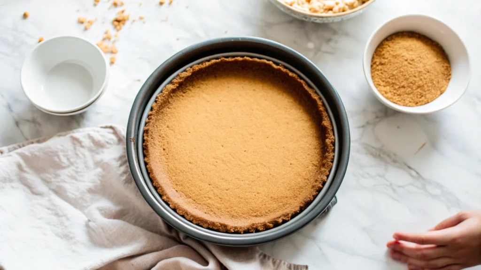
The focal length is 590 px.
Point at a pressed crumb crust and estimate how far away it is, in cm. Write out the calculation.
Location: (238, 145)
Edges: (144, 140), (332, 148)
Apparent span = sqrt((332 - 144)**2 + (148 - 140)**2) = 188 px
True span ~ 21.2 cm
Distance from the camera = focal length * true span / apparent span = 590 * 21.2 / 188 = 66.5 cm
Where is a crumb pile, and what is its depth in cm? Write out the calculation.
Location: (410, 69)
Edges: (373, 57), (448, 80)
Apparent span = sqrt((448 - 373)**2 + (80 - 57)**2) = 78 px
True span ~ 9.2 cm
Distance from the camera = focal length * true span / apparent span = 590 * 9.2 / 78 = 69.6 cm
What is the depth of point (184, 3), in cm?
73.1
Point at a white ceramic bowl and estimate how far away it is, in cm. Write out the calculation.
Location: (437, 36)
Edges: (378, 28), (466, 87)
Apparent span = sqrt((466 - 378)**2 + (87 - 28)**2) = 106 px
True span ~ 12.3 cm
Distance from the camera = focal length * true span / apparent span = 590 * 12.3 / 106 = 68.5 cm
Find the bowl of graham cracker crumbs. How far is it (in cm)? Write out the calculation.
Location: (416, 64)
Edges: (365, 48), (468, 81)
Apparent span = sqrt((468 - 365)**2 + (81 - 48)**2) = 108 px
True span ~ 12.5 cm
Distance from the camera = focal length * true span / apparent span = 590 * 12.5 / 108 = 68.3 cm
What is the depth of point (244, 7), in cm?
73.3
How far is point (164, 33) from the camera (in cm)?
72.5
